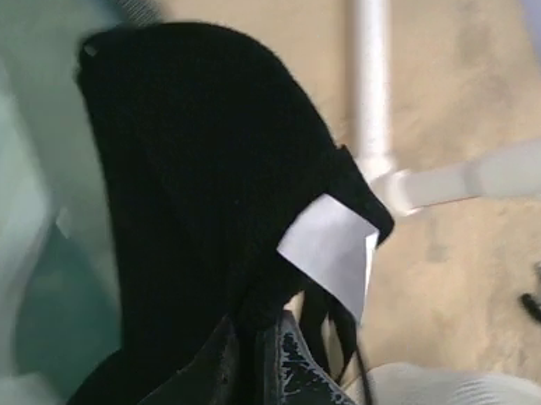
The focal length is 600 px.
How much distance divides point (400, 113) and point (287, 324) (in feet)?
1.423

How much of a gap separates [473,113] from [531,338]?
0.802ft

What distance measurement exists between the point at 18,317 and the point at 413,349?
1.031 ft

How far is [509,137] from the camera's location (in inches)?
26.27

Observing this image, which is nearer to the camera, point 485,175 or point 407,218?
point 485,175

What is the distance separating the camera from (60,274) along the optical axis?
0.311 meters

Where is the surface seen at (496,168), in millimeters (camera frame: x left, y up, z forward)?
(-139, 21, 363)

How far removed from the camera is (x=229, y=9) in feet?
1.397

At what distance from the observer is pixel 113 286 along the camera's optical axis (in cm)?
32.7

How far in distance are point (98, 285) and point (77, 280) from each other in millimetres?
12

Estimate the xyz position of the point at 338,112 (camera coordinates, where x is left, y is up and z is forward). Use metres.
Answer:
(-0.055, 0.072, 0.482)

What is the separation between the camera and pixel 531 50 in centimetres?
74.7

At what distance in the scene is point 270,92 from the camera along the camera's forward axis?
0.178m

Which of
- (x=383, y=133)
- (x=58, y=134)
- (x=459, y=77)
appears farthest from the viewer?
(x=459, y=77)

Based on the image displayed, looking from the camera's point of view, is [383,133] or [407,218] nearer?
[383,133]

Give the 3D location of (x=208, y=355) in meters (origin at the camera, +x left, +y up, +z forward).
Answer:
(0.011, -0.028, 0.110)

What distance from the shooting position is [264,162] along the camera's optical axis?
16.6cm

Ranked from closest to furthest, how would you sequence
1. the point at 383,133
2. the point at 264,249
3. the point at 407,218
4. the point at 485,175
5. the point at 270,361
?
the point at 270,361 → the point at 264,249 → the point at 485,175 → the point at 383,133 → the point at 407,218

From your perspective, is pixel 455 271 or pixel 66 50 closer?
pixel 66 50

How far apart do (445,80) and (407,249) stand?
0.196 metres

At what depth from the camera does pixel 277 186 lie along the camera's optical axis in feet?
0.525

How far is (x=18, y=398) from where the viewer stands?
0.886 ft

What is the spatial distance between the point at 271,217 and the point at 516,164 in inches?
9.77
